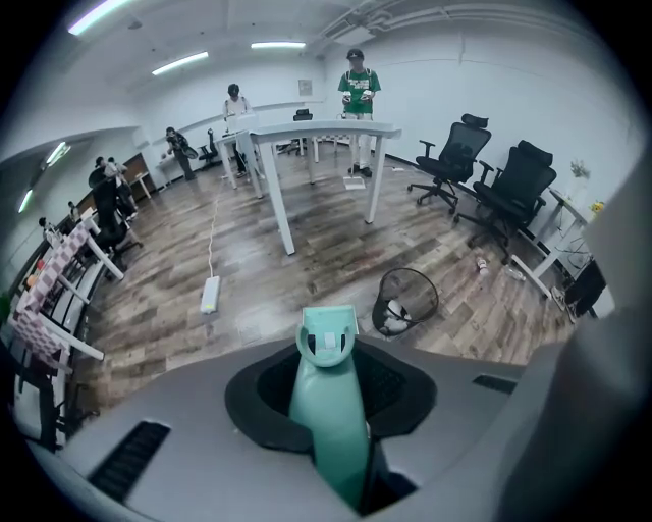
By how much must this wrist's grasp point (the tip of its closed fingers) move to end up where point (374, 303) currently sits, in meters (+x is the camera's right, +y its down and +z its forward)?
(0.244, 0.175, 0.672)

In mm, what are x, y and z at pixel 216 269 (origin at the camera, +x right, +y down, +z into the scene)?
(-785, 65, 955)

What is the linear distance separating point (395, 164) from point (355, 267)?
282.8 cm

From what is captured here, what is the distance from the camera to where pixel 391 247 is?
105.7 cm

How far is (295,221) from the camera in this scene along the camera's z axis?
129.9 cm

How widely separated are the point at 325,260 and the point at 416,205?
4.109 ft

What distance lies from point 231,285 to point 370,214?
1.129 m

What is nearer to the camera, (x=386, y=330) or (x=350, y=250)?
(x=386, y=330)

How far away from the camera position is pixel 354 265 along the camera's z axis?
0.958m

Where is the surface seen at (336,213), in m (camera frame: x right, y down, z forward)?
(0.089, -0.432, 1.370)

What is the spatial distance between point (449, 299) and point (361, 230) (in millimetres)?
783

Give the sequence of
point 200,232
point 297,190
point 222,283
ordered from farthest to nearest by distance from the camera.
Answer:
1. point 297,190
2. point 200,232
3. point 222,283

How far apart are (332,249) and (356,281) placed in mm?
302

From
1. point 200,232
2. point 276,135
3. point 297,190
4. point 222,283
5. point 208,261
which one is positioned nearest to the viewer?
point 276,135

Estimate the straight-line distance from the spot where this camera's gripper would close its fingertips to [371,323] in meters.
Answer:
0.686

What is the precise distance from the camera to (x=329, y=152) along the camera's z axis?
3313 mm

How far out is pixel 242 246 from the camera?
1107mm

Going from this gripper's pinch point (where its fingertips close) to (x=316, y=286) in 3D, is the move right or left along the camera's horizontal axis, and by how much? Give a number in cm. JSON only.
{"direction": "left", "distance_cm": 6.9}

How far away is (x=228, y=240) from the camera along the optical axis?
116.9 cm

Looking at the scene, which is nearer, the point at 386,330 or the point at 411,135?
the point at 386,330

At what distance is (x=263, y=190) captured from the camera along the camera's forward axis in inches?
71.76

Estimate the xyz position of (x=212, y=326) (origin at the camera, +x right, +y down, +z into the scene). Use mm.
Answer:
(-627, 363, 688)

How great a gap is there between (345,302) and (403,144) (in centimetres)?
349.5

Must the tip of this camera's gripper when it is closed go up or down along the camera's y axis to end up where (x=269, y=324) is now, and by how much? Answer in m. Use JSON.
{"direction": "down", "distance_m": 0.270}

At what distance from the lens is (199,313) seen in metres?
0.731

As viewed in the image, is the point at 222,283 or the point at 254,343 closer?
the point at 254,343

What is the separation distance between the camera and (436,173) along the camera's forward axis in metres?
1.237
